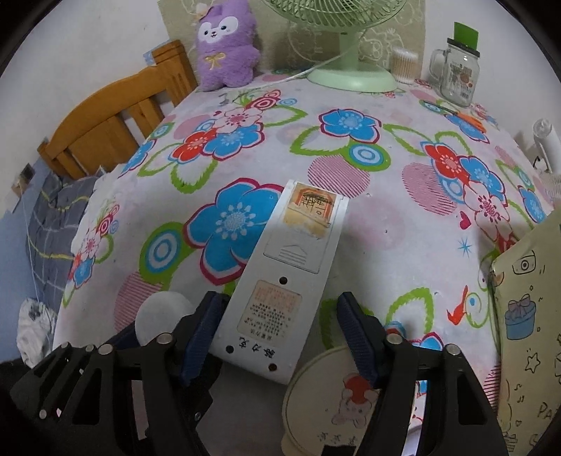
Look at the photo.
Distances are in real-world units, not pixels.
The spot at 206,243 lies at a distance from the spot at 276,411 of about 4.9 inches.
The spot at 350,366 sits 3.7 inches from the camera.
Looking through the camera, the spot at 316,385 is about 3.6 inches away.
The spot at 206,243 is farther from the camera than the spot at 276,411 by 2.5 inches.
The range from the camera to the spot at 428,327 is 4.0 inches.
The camera sees the spot at 184,104 at a depth of 13.4 inches.
